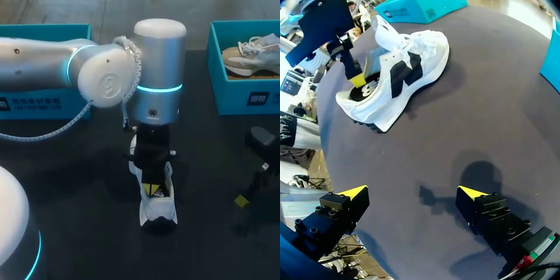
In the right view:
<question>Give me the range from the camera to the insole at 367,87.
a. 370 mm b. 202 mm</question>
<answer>b. 202 mm</answer>
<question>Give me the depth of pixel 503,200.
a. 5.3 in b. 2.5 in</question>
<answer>b. 2.5 in</answer>
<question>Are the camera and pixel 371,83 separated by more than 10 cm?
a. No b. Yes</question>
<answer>b. Yes</answer>
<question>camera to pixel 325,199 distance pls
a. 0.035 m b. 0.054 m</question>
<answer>b. 0.054 m</answer>
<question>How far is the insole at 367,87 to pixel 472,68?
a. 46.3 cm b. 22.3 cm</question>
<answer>b. 22.3 cm</answer>
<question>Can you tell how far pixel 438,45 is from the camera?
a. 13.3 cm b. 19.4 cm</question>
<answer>b. 19.4 cm</answer>
